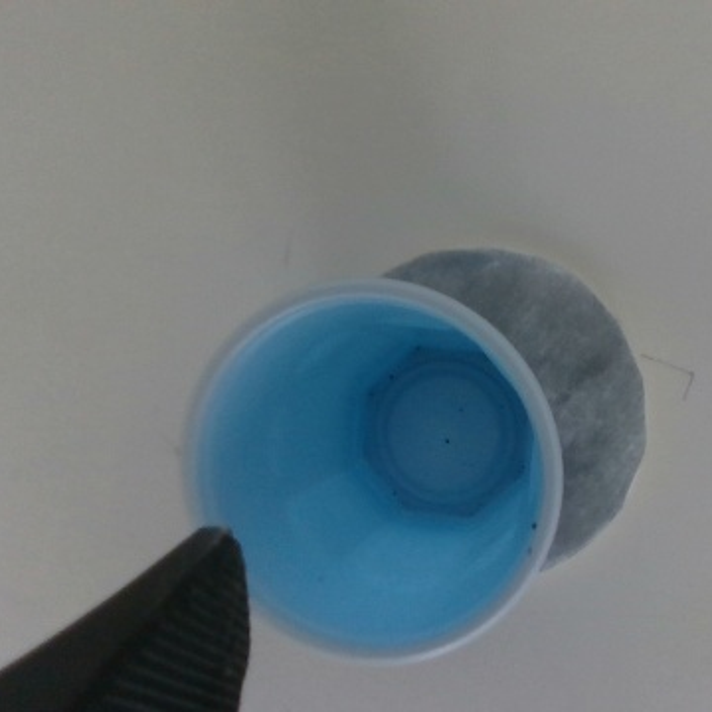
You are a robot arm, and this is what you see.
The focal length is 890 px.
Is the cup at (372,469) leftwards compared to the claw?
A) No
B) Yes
B
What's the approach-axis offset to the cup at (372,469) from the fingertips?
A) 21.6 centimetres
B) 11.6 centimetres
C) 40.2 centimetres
B
